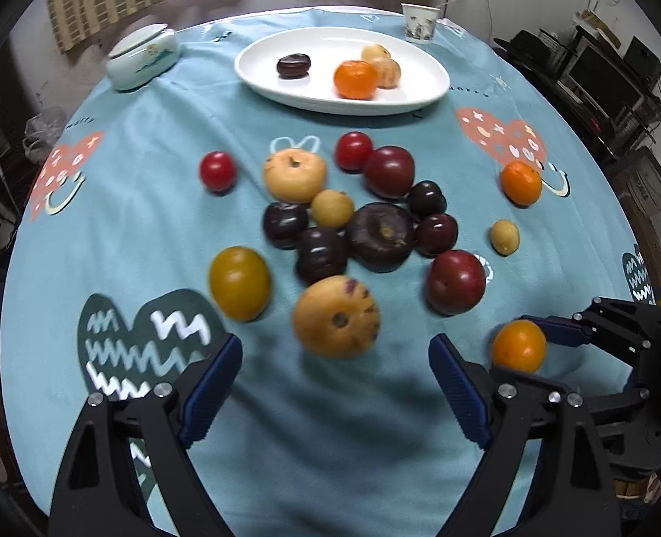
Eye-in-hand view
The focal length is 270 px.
From the camera, how far is the speckled melon seen at [337, 316] (inches)? Answer in JSON. Answer: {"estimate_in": 5.1}
Is the spot at [209, 186] more distant from the camera than 3 inches? Answer in JSON. Answer: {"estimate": true}
Let me know the depth of the spot at [360, 381]. Give it in inches. Answer in JSON. Answer: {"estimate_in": 5.6}
The spot at [547, 181] vs the spot at [186, 307], which is nearer the lens? Answer in JSON. Answer: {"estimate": "spot at [186, 307]"}
